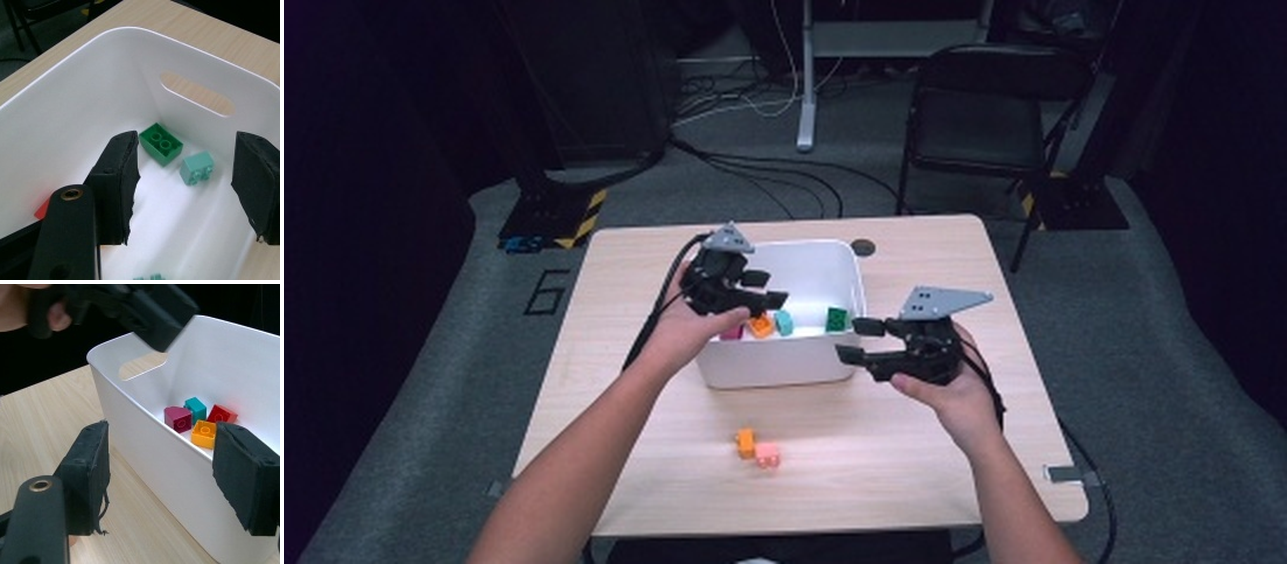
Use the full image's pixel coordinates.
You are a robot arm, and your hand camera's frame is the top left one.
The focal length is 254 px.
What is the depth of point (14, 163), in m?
0.210
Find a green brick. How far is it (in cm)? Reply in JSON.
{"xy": [161, 144], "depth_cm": 30.7}
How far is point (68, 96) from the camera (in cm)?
22.8
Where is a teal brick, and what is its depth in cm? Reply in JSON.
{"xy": [196, 169], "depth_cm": 28.0}
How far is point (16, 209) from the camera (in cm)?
23.2
